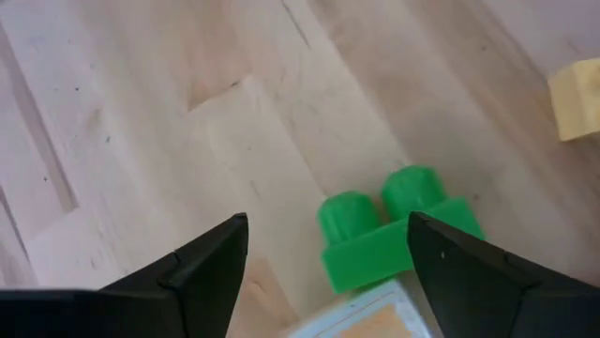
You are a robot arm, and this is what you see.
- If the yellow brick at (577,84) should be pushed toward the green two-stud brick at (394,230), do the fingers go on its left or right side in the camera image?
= right
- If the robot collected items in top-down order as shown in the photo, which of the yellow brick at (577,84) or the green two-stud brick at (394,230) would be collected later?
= the green two-stud brick
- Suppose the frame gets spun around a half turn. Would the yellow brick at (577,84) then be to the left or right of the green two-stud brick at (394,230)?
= left
